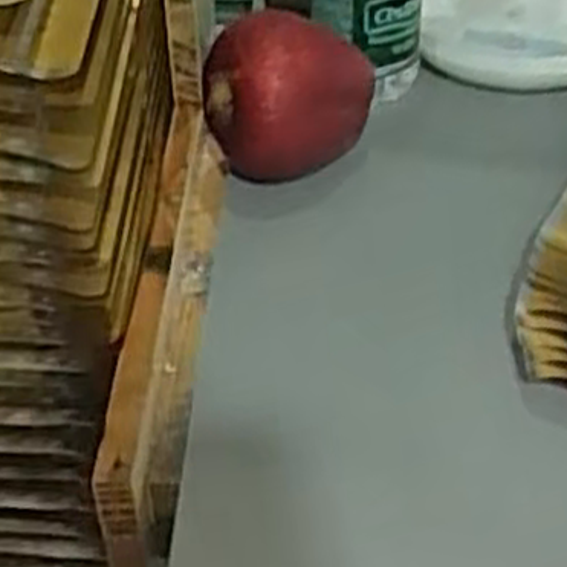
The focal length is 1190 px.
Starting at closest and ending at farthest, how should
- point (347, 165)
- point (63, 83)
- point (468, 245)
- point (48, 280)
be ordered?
point (63, 83) < point (48, 280) < point (468, 245) < point (347, 165)

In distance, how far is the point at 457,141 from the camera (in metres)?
0.602

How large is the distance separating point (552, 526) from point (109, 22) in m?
0.264

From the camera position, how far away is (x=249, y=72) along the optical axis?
21.46 inches

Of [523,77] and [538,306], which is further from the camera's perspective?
[523,77]

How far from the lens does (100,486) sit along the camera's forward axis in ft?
1.486

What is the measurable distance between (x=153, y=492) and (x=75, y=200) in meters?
0.120

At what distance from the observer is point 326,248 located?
0.557 m

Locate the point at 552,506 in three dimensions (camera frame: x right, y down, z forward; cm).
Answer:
(10.3, 8.5, 45.0)

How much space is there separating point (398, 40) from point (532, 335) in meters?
0.218

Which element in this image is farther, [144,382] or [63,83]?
[144,382]

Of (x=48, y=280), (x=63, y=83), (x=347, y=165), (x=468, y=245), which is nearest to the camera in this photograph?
(x=63, y=83)

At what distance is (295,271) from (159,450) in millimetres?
117

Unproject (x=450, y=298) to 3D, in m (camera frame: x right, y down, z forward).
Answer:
(0.073, 0.007, 0.518)

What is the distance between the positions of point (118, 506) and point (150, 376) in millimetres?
65

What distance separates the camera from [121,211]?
19.56 inches

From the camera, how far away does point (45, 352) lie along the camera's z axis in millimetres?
507

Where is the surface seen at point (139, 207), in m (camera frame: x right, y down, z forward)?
(-0.065, -0.034, 0.537)

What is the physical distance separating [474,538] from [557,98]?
0.954ft

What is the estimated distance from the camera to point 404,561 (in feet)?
1.456

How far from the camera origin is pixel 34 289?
1.583 feet

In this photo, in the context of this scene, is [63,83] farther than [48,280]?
No

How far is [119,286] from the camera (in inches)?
19.60
